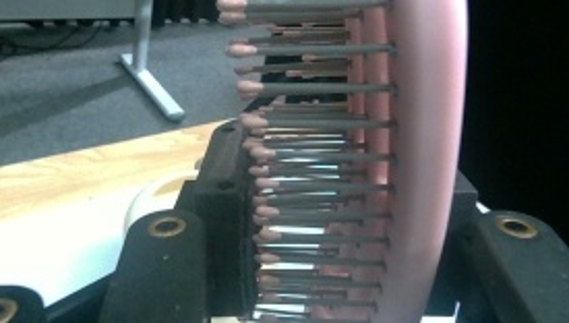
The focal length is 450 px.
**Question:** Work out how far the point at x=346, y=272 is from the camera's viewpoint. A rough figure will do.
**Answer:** That's 8 centimetres.

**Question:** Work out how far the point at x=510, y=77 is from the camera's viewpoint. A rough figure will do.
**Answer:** That's 108 centimetres.

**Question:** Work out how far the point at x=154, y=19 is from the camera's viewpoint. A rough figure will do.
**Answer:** That's 225 centimetres.

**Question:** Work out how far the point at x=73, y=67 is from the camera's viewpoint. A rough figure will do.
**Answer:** That's 177 centimetres.

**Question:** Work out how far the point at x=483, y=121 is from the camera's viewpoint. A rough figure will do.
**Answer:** That's 117 centimetres.

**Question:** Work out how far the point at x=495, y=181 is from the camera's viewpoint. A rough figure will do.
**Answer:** That's 116 centimetres.

